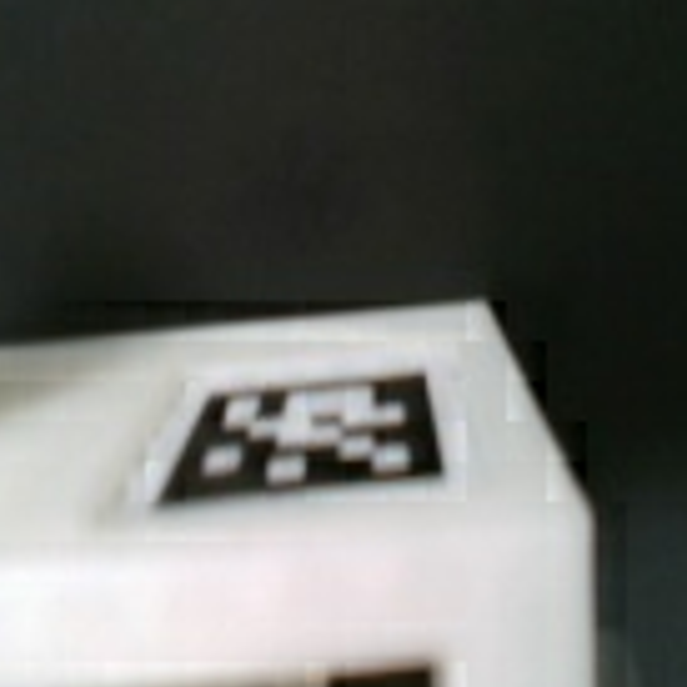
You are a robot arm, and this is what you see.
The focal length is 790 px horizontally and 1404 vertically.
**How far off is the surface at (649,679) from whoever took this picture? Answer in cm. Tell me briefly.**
The depth of the surface at (649,679) is 9.2cm.

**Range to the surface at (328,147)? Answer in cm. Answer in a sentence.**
The z-distance from the camera to the surface at (328,147) is 8.7cm.

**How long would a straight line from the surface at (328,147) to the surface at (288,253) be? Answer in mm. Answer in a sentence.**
The surface at (288,253) lies at a distance from the surface at (328,147) of about 8mm.

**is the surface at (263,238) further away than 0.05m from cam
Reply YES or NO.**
YES.

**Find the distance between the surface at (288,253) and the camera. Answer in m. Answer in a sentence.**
The surface at (288,253) has a depth from the camera of 0.089m.

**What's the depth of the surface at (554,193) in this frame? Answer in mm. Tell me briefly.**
The surface at (554,193) lies at roughly 85mm from the camera.

